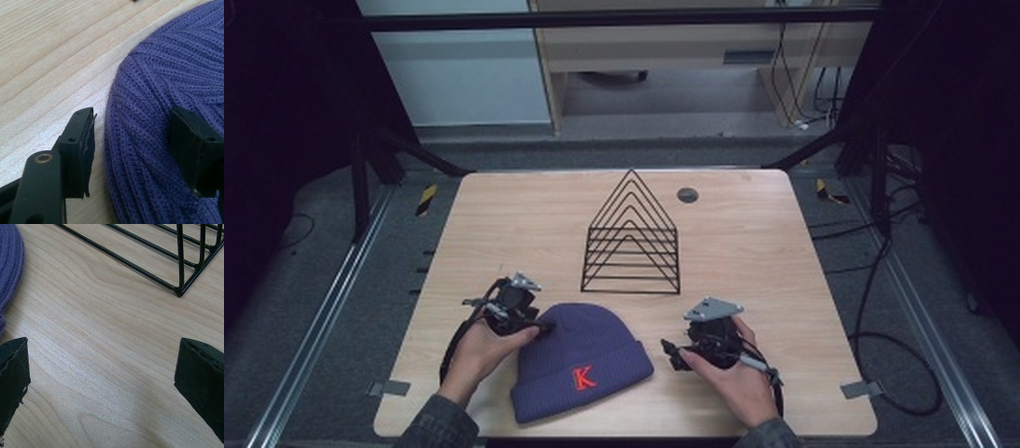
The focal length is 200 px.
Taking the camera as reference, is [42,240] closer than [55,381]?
No

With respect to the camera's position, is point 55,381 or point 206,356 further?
point 55,381

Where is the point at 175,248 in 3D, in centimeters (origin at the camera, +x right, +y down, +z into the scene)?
(5.8, -8.0, 19.4)

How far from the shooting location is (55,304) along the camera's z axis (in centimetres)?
15.2

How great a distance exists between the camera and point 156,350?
14.3 centimetres

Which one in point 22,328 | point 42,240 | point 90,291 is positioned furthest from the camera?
point 42,240

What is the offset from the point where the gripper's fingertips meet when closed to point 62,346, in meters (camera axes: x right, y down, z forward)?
(-0.027, 0.001, 0.024)

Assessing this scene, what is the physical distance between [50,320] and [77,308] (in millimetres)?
23

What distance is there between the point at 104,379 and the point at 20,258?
120 millimetres

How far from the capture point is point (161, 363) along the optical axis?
13.9 cm

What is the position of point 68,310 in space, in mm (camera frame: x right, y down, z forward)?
(-33, -19, 151)

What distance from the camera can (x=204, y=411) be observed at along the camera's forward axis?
0.084 m

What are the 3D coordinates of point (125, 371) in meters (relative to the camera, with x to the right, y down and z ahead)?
(0.008, 0.023, 0.134)

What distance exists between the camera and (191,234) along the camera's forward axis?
0.204 m

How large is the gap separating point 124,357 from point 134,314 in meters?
0.035

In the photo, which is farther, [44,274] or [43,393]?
[44,274]

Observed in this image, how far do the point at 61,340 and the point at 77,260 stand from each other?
0.081 metres

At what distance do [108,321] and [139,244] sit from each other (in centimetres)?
9.1

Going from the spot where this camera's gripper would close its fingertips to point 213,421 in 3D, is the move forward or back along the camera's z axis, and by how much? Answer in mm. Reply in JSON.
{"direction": "back", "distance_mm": 33}

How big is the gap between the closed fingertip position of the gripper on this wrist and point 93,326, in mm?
38

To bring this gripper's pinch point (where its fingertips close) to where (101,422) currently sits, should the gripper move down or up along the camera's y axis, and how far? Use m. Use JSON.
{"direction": "down", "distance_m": 0.043}

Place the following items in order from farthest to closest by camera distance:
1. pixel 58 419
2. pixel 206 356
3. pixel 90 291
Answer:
1. pixel 90 291
2. pixel 58 419
3. pixel 206 356

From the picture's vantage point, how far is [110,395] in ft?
0.411

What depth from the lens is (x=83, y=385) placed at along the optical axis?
0.126m

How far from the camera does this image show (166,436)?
119 mm

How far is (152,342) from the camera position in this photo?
0.146m

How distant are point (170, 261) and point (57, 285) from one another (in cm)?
10.1
